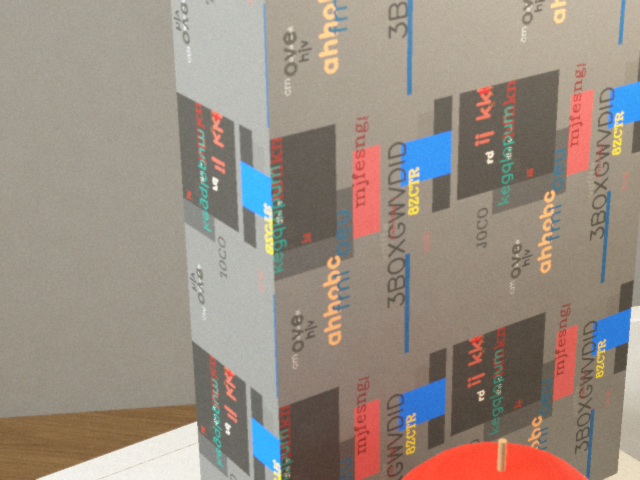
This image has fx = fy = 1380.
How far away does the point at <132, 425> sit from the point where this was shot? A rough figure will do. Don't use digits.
eleven feet
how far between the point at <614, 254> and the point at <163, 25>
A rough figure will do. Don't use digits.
eight feet
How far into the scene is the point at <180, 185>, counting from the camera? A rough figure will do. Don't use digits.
ten feet
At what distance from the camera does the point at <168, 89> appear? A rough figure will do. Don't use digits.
ten feet
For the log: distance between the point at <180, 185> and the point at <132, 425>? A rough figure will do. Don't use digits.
two feet
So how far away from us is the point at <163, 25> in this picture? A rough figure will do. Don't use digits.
ten feet
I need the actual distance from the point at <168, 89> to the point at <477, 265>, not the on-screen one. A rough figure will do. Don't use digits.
eight feet
